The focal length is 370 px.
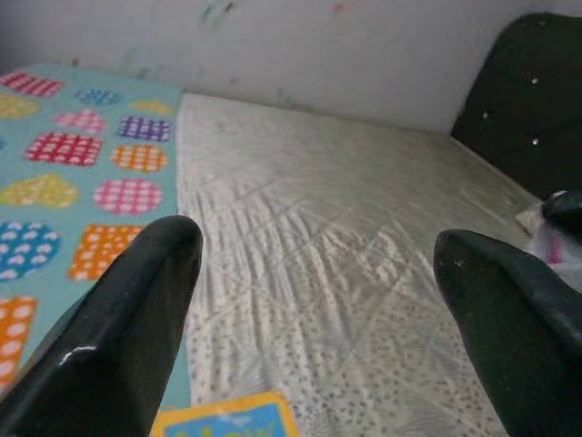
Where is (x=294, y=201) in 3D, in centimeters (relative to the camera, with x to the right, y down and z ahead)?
(-0.4, -3.9, 87.5)

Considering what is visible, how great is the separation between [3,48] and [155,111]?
0.536 m

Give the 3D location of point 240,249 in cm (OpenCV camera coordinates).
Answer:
(-10.3, 5.8, 68.8)

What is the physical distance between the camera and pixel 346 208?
0.913 meters

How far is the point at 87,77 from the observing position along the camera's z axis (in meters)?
1.150

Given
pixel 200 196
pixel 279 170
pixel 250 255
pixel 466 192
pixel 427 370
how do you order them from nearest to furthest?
pixel 427 370 → pixel 250 255 → pixel 200 196 → pixel 279 170 → pixel 466 192

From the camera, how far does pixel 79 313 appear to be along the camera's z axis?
2.42 inches

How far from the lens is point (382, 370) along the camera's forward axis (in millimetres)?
542

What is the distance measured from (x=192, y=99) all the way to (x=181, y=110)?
0.121 m

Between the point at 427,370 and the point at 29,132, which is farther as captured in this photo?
the point at 29,132

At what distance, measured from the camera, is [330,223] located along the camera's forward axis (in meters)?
0.838

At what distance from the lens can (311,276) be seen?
67.5 centimetres

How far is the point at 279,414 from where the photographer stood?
1.460 ft

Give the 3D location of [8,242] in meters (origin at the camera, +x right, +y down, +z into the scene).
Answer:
(-0.442, 0.037, 0.566)

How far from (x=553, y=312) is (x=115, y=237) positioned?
673 millimetres

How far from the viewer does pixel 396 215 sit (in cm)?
94.5

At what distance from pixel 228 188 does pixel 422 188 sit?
61.1 cm

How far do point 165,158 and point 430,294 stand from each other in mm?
666

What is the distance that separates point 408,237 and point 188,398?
0.611m

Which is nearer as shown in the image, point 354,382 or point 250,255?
point 354,382

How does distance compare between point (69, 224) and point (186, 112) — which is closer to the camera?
point (69, 224)

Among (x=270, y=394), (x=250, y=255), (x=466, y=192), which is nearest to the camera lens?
(x=270, y=394)

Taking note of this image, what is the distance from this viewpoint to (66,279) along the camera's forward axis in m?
0.537
